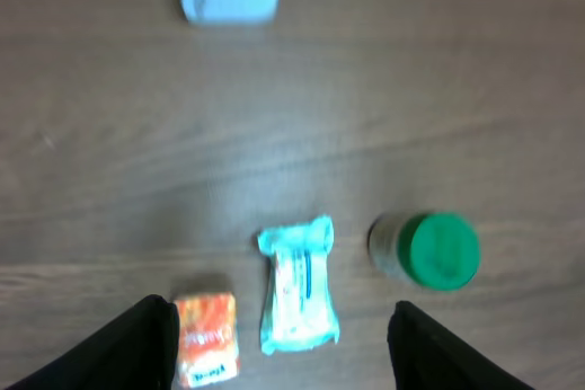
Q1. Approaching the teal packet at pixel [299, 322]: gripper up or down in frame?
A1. Down

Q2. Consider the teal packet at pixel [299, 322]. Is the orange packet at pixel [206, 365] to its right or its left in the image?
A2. Left

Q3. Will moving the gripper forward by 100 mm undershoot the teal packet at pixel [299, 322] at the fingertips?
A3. Yes

